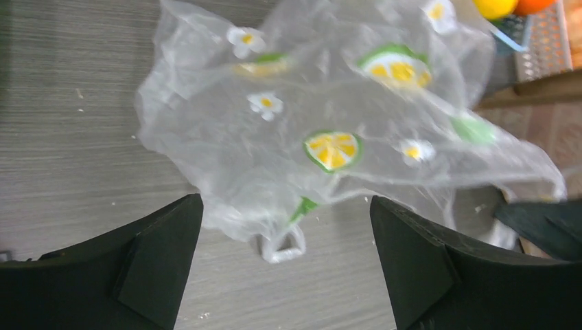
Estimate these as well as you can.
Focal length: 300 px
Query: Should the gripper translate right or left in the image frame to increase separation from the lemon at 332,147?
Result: left
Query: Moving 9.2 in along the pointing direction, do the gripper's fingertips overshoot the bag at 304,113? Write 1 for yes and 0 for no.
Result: 1
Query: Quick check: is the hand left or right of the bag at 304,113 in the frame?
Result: left
